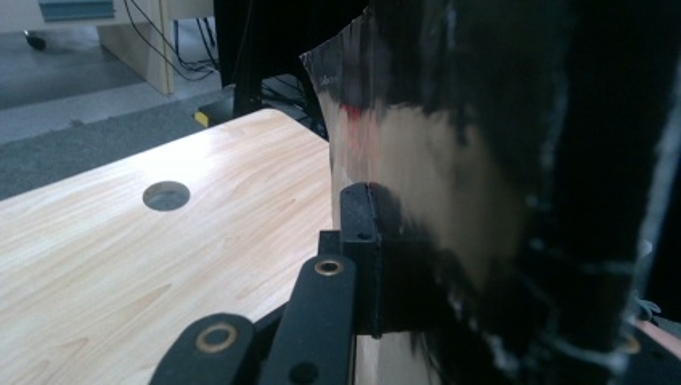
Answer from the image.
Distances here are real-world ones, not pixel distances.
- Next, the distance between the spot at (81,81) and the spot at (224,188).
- Approx. 151.2 centimeters
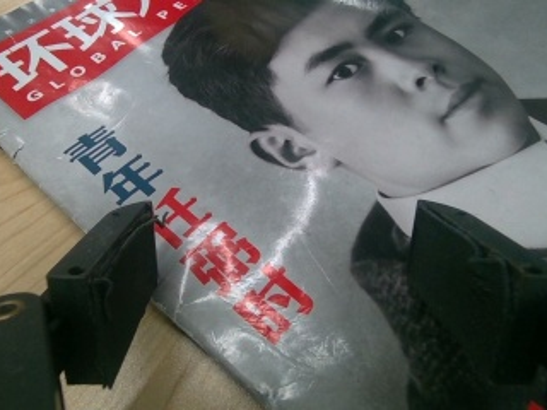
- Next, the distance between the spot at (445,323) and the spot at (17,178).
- Approx. 13.4 centimeters
